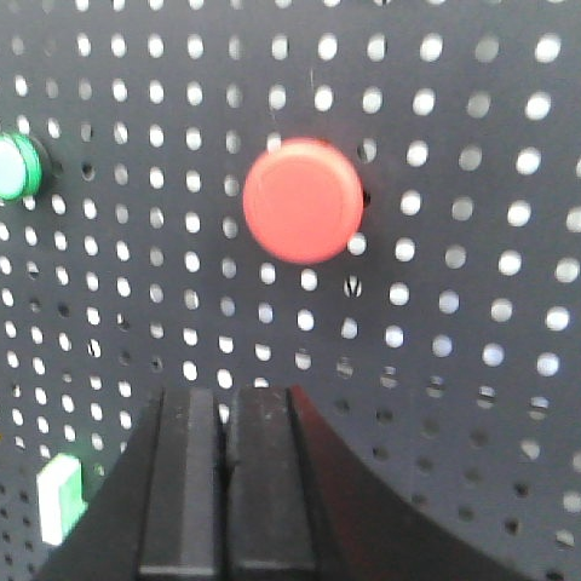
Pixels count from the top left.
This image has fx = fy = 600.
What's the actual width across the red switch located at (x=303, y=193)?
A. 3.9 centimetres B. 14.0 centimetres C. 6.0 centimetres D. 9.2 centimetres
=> A
